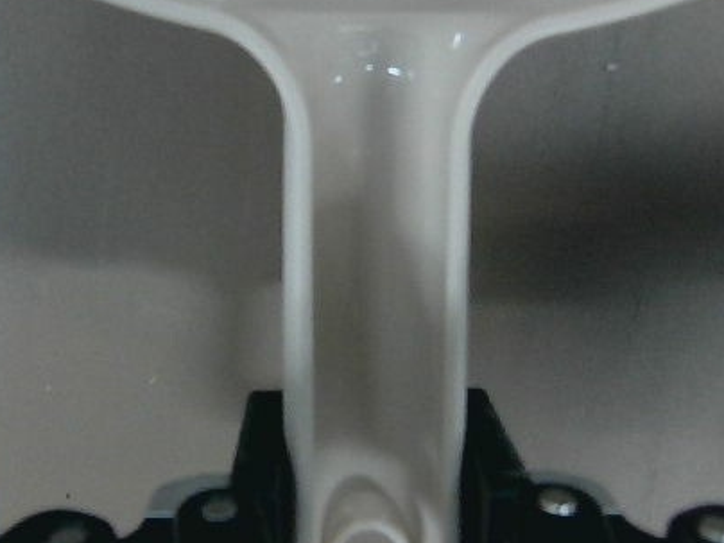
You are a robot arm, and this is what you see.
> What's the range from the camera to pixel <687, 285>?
About 0.221 meters
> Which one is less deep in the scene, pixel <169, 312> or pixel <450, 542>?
Pixel <450, 542>
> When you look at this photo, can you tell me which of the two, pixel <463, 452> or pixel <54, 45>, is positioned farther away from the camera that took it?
Pixel <54, 45>
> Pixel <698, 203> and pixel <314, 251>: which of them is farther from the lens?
Pixel <698, 203>
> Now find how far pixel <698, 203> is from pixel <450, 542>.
About 0.115 meters
